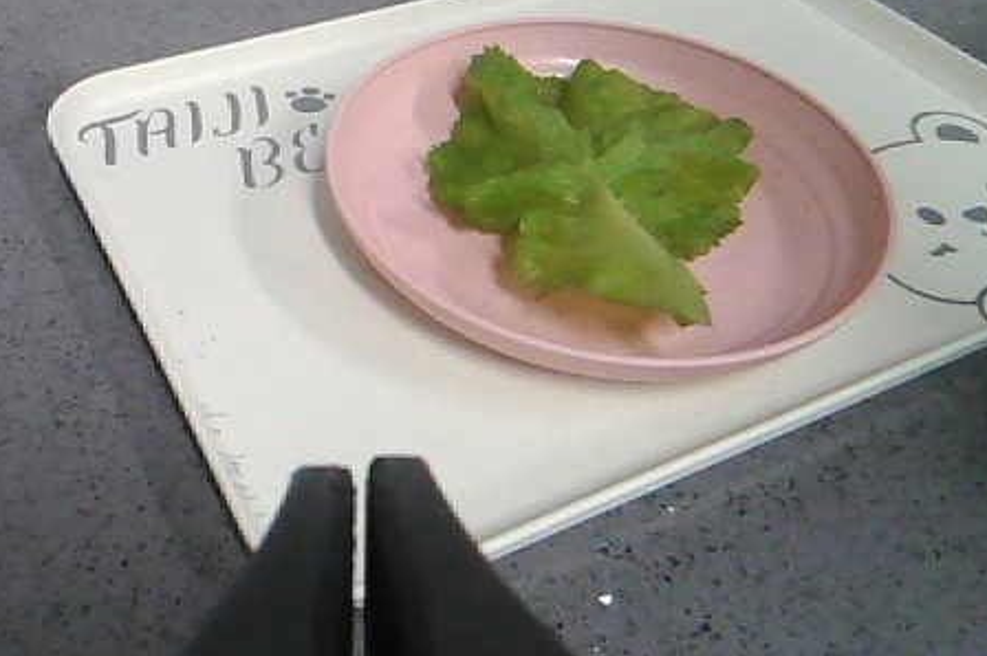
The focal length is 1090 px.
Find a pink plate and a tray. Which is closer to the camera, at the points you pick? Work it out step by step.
Pink plate: pixel (805, 256), depth ~ 38.7 cm
Tray: pixel (296, 359), depth ~ 35.0 cm
Compare the depths: 35.0 < 38.7
Closer: tray
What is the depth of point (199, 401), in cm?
33.4
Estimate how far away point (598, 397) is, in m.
0.340
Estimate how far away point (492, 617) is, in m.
0.084
